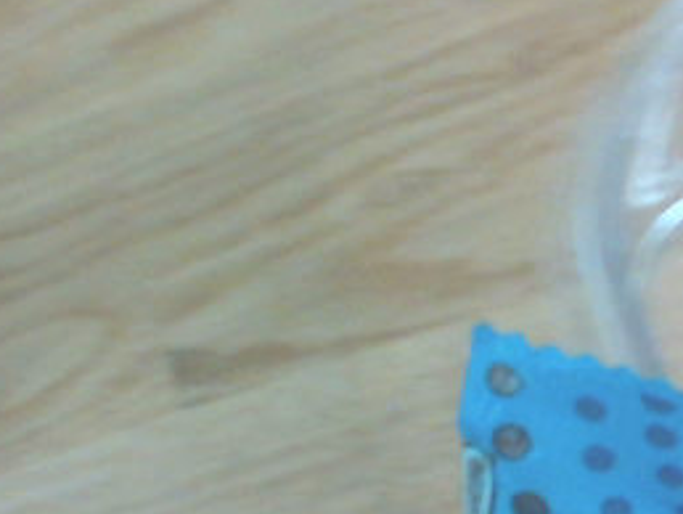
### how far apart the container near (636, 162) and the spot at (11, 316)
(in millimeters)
It comes to 129 mm.

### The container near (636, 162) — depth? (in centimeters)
Maybe 32.6 cm.

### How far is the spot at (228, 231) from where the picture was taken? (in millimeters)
The depth is 321 mm.

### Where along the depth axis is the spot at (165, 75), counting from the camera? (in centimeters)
Around 32.8 cm.

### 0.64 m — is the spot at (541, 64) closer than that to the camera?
yes

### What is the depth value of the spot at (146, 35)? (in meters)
Roughly 0.329 m.

